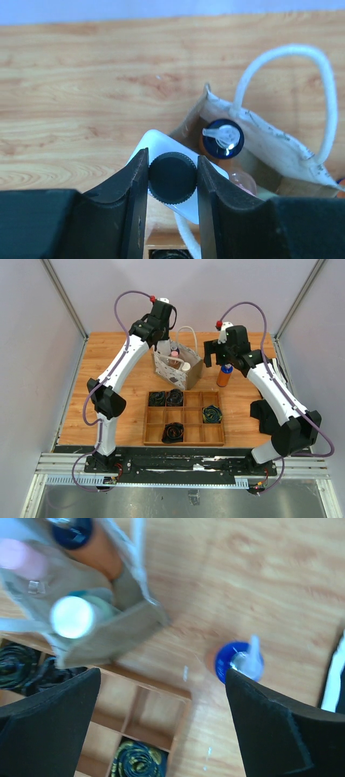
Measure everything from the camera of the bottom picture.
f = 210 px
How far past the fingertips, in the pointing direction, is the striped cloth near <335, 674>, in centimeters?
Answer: Roughly 10.5 centimeters.
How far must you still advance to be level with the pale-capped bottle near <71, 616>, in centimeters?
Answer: 9.2 centimeters.
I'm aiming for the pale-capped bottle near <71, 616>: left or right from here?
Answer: Left.
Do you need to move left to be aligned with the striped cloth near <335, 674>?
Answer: No
